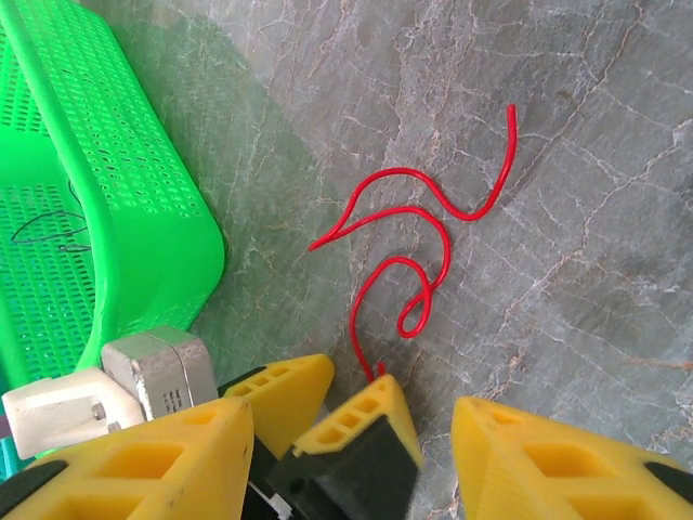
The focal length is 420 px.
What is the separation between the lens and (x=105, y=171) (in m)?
0.242

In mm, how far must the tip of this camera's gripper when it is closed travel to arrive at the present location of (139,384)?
75

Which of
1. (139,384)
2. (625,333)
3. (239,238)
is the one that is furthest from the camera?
(239,238)

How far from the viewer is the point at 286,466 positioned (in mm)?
156

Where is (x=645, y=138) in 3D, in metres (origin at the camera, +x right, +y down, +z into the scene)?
(0.099, -0.040, 0.141)

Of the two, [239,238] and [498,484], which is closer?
[498,484]

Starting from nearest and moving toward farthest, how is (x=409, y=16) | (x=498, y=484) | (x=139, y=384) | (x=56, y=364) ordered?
(x=498, y=484), (x=139, y=384), (x=409, y=16), (x=56, y=364)

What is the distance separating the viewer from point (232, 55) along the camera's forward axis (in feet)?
0.915

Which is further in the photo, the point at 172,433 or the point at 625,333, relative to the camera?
the point at 625,333

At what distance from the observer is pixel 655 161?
0.139 metres

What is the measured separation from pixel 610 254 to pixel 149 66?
1.193 feet

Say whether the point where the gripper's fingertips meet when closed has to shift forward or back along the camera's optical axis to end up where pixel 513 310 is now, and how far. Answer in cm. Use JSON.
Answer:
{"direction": "forward", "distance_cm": 8.1}

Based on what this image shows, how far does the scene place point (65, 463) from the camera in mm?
63

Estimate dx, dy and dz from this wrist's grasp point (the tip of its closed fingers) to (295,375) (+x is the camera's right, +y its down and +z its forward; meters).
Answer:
(-0.030, 0.028, 0.130)

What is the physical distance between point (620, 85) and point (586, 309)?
80mm

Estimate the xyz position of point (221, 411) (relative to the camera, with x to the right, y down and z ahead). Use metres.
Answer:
(-0.025, 0.030, 0.081)

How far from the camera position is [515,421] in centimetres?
7.7

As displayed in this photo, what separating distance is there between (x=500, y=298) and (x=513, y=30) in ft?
0.350

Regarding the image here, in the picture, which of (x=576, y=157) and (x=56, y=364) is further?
(x=56, y=364)

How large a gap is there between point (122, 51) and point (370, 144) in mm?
284

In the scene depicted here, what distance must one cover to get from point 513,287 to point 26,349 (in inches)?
16.12

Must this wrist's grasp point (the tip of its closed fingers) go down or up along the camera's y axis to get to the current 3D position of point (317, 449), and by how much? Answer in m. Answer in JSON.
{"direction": "down", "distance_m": 0.037}

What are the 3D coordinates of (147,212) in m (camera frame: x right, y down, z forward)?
(-0.118, -0.025, 0.246)

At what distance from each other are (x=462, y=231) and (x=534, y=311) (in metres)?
0.044

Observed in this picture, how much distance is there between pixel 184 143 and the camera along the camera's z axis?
325 millimetres

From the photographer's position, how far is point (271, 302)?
0.275 metres

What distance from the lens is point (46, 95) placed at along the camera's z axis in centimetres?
23.3
